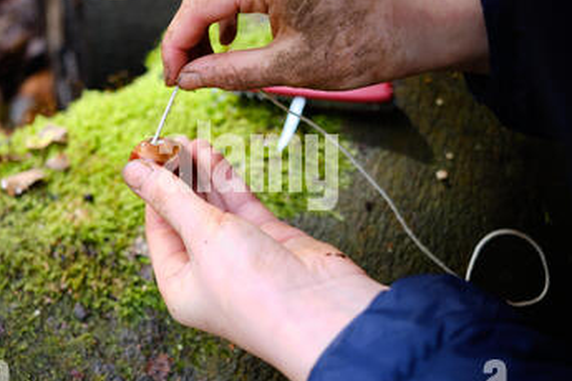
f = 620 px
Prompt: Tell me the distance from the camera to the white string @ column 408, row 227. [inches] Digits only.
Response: 12.7

